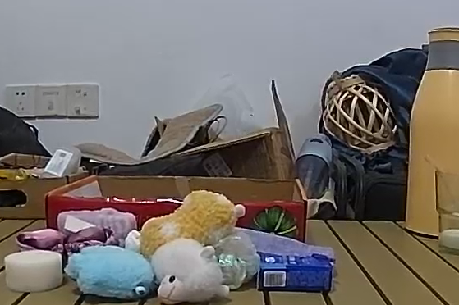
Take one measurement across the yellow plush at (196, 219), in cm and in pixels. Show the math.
Real size ≈ 10.7 cm
Edge pixels: (140, 230), (244, 210)
Size in pixels = sqrt((244 - 140)^2 + (230 - 210)^2) = 106 px
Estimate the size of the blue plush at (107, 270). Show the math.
Real size ≈ 8.4 cm
Edge pixels: (66, 267), (153, 275)
Size in pixels = sqrt((153 - 66)^2 + (275 - 267)^2) = 87 px
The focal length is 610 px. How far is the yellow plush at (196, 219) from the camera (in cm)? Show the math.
Distance = focal length * real size / size in pixels = 610 * 10.7 / 106 = 61.6 cm
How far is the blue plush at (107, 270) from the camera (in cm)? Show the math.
Distance = focal length * real size / size in pixels = 610 * 8.4 / 87 = 58.9 cm
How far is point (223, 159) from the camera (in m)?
1.188
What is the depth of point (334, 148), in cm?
126.9
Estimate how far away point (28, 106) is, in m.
1.591
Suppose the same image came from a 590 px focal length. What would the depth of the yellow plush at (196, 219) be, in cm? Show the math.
Distance = focal length * real size / size in pixels = 590 * 10.7 / 106 = 59.6 cm
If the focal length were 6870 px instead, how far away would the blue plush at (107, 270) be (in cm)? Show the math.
Distance = focal length * real size / size in pixels = 6870 * 8.4 / 87 = 663.3 cm
